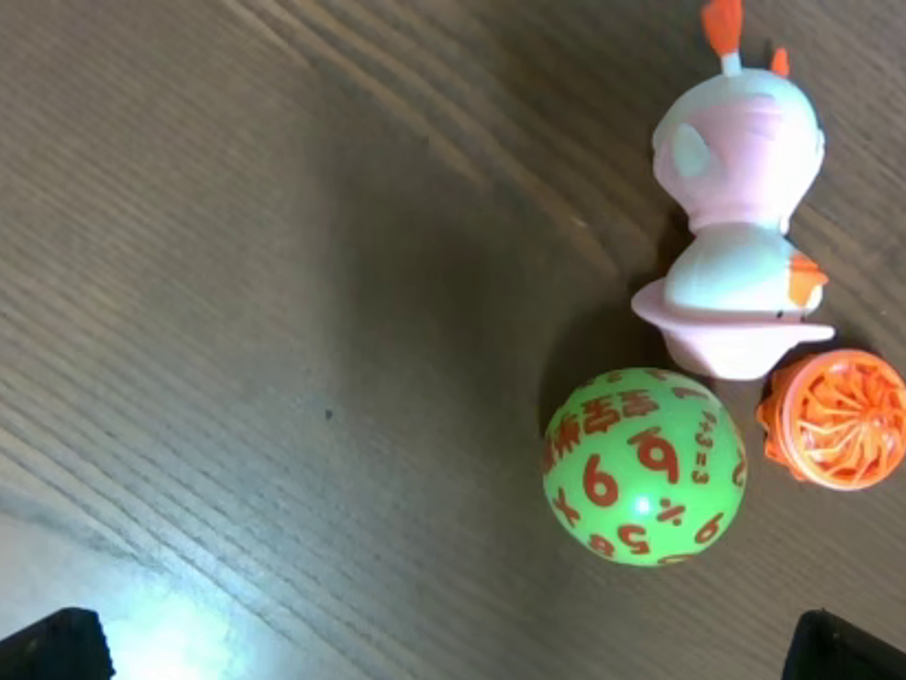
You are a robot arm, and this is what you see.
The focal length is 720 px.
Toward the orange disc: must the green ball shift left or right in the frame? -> Right
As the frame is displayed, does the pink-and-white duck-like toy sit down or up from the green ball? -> Up
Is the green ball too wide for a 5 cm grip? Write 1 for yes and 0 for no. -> 1
